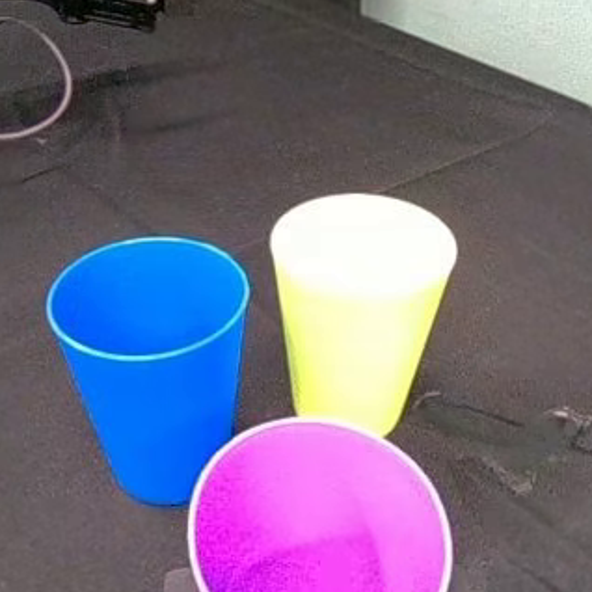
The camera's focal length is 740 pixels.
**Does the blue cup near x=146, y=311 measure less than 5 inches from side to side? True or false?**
True.

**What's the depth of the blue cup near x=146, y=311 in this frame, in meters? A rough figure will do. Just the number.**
0.27

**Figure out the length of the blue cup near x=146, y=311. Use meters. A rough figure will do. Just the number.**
0.09

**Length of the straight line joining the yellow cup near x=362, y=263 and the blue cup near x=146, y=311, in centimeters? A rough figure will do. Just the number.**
8

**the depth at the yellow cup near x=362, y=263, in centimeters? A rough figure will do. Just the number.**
25

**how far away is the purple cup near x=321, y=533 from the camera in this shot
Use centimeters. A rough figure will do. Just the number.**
19

